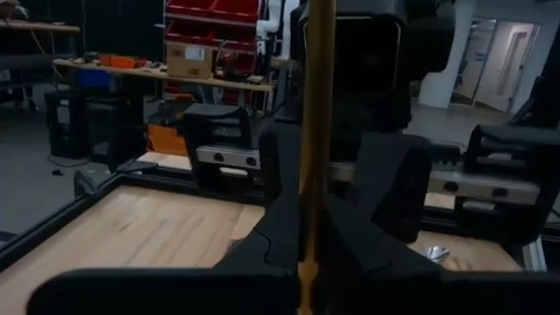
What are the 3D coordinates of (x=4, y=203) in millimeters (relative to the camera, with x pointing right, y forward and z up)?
(-1680, 1997, -278)

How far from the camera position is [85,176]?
57.7cm

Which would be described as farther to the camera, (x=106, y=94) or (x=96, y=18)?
(x=96, y=18)

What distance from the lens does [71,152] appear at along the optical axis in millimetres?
2680

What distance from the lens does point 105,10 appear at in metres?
4.116

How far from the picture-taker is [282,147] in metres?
0.156

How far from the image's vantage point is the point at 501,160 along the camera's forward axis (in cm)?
15.0

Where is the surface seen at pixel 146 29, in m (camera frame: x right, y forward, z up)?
(-1.695, 4.125, 1.620)

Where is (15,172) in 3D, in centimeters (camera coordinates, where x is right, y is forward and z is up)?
(-192.5, 238.0, -11.1)

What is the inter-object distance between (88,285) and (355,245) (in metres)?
0.050

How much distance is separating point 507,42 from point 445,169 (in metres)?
5.695

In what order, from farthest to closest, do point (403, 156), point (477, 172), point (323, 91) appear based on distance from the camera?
1. point (477, 172)
2. point (403, 156)
3. point (323, 91)

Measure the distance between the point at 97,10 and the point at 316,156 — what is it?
5.014m

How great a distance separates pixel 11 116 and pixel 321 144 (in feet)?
14.559

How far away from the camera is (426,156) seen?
5.43 inches

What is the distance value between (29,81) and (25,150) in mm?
969

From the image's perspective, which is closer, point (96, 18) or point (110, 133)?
point (110, 133)

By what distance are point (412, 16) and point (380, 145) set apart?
62mm

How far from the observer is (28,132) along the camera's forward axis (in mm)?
3128

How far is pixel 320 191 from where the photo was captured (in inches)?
3.76

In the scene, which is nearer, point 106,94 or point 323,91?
point 323,91

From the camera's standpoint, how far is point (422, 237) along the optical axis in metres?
0.579

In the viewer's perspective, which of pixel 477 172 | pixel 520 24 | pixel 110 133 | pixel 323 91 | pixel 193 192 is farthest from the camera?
pixel 520 24
